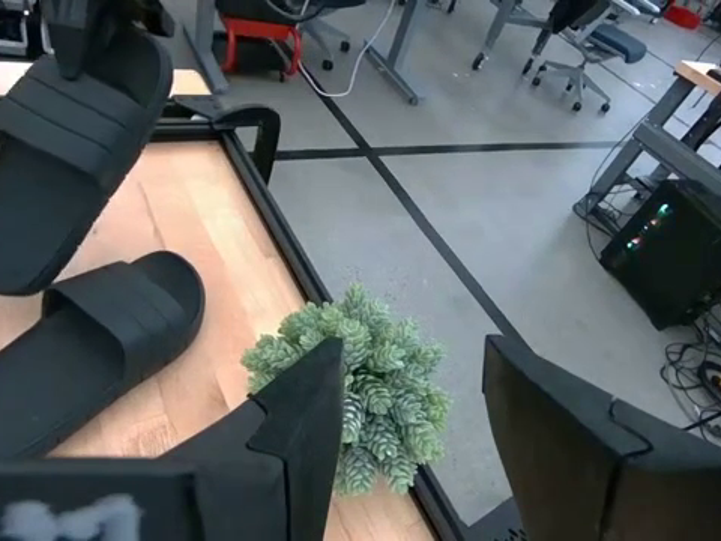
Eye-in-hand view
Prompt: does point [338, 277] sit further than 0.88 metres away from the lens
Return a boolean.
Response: true

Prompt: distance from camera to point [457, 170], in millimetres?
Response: 2636 millimetres

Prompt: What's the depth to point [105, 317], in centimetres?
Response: 36.7 centimetres

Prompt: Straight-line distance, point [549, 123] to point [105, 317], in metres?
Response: 3.682 metres

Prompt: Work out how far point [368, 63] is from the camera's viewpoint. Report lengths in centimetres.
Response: 326.2 centimetres

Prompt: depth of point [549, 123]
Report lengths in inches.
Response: 138.2 inches

